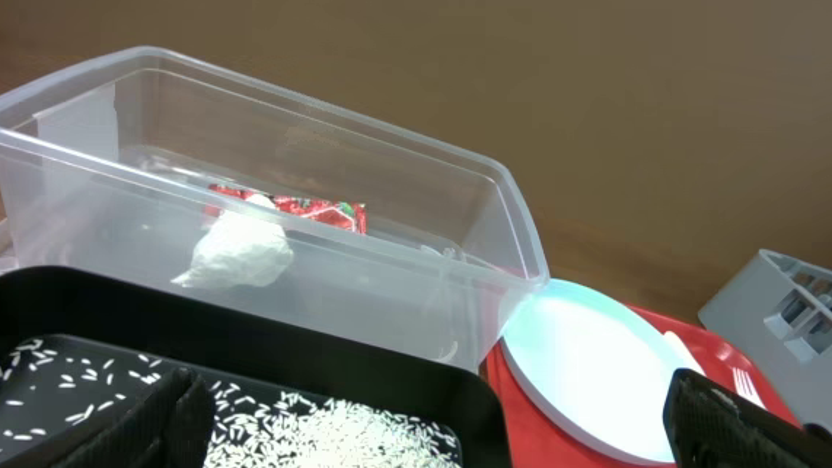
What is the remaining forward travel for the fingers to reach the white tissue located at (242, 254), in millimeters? Approximately 153 mm.
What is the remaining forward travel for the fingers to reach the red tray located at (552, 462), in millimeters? Approximately 133 mm.
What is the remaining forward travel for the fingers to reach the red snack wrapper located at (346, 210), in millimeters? Approximately 316 mm.
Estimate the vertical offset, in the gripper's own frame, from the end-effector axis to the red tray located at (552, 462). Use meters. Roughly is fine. The up/down offset of the red tray located at (552, 462) from the tool axis, in the end effector's frame, is 0.20 m down.
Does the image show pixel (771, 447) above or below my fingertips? Pixel (771, 447) appears below the fingertips in the image.
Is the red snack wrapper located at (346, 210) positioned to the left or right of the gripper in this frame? Left, that's it.
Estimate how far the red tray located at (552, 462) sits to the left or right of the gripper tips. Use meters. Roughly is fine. 0.07 m to the right, roughly.
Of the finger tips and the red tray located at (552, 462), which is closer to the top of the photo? The finger tips are nearer the top of the photo than the red tray located at (552, 462).
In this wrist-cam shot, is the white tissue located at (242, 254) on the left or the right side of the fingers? For the white tissue located at (242, 254), it's left.
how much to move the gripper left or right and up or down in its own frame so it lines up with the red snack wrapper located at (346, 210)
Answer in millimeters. It's 84 mm to the left and 102 mm down in the gripper's frame.
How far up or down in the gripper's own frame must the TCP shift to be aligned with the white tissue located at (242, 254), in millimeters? The up/down offset of the white tissue located at (242, 254) from the tool axis, in the gripper's own frame, is 55 mm down.
